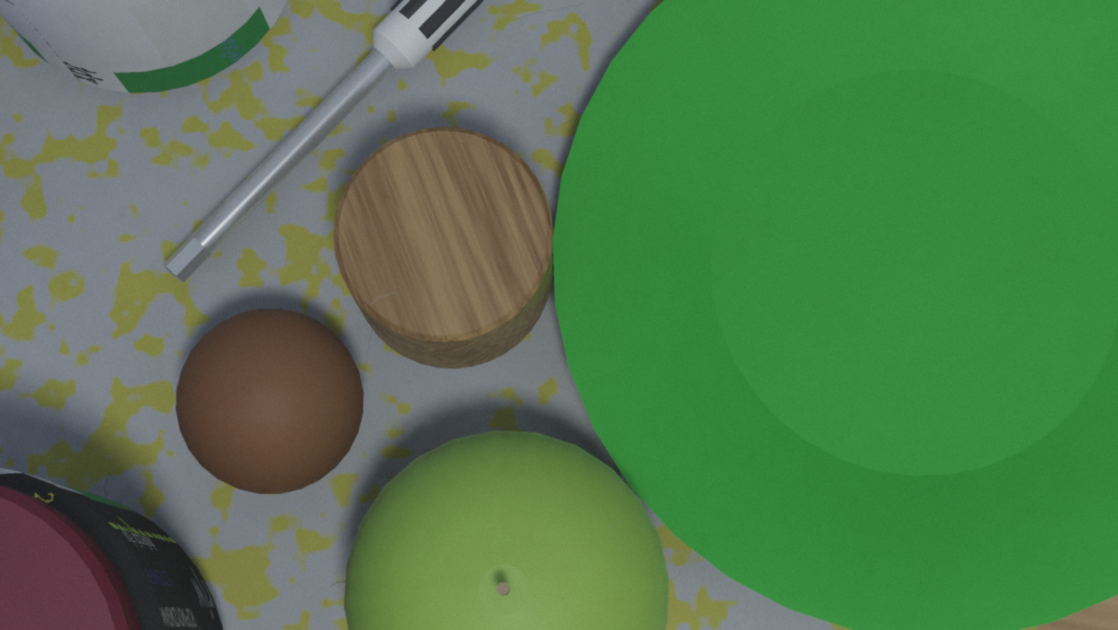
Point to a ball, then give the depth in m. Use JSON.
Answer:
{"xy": [269, 400], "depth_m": 0.429}

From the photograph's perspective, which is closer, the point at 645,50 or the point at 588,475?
the point at 588,475

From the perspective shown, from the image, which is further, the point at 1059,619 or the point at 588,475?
the point at 1059,619

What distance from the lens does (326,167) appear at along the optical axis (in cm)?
48.1

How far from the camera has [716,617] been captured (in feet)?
1.521

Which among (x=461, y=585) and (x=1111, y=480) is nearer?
(x=461, y=585)

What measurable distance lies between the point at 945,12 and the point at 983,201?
47 millimetres

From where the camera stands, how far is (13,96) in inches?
19.02

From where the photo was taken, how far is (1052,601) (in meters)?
0.448

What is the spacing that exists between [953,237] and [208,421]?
0.602 feet

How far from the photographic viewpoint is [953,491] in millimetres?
463

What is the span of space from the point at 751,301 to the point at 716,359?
0.056ft

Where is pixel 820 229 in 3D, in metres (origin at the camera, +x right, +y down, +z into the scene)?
(0.064, -0.021, 0.475)

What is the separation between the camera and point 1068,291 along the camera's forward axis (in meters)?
0.473

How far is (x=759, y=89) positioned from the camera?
0.476 metres

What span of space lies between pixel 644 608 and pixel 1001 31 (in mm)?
172

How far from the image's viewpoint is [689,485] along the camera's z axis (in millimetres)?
454

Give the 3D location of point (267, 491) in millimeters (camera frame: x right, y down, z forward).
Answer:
(-66, 40, 443)
